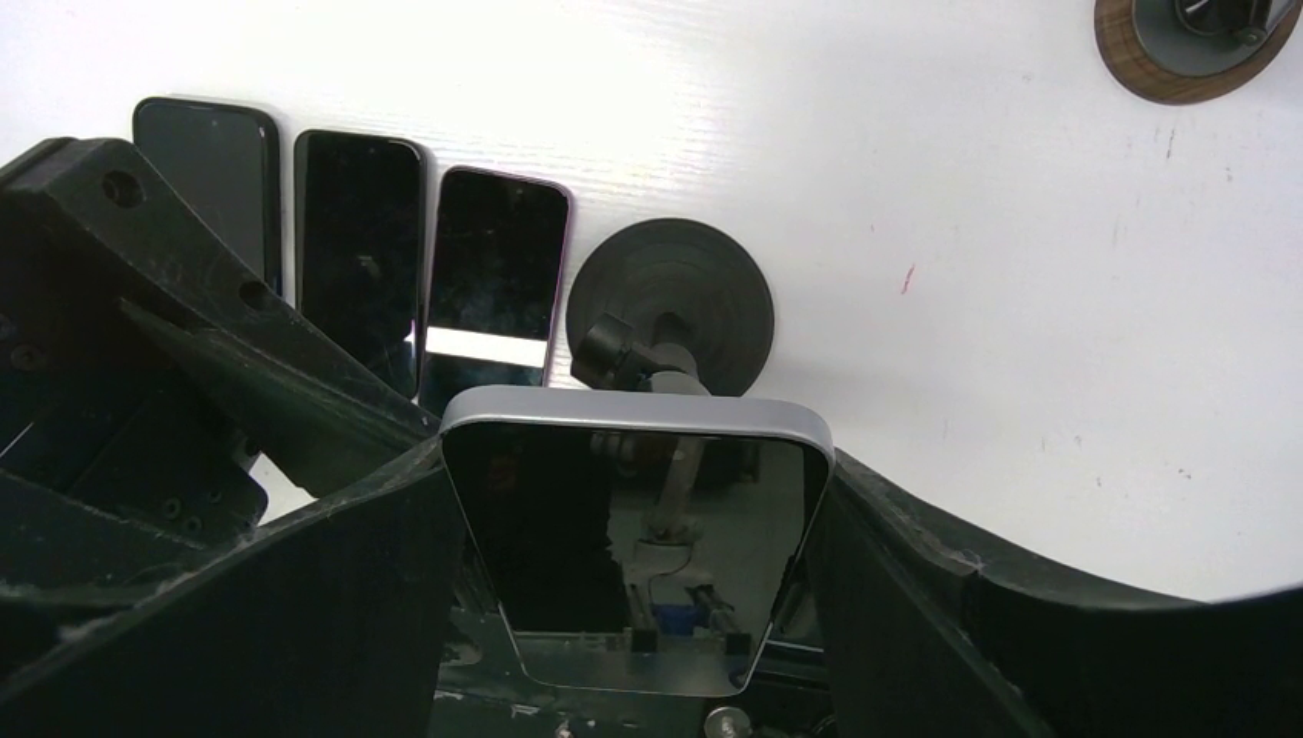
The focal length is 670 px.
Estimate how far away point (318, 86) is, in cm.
34.9
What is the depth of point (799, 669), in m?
0.41
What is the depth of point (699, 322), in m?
0.36
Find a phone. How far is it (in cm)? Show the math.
Position in the image: (360, 172)
Opposite edges: (297, 264), (421, 264)
Size in pixels = 421 - 297 = 124 px
Actual size ≈ 7.0 cm
Distance from the camera = focal length * actual size / size in pixels = 670 * 7.0 / 124 = 37.8 cm
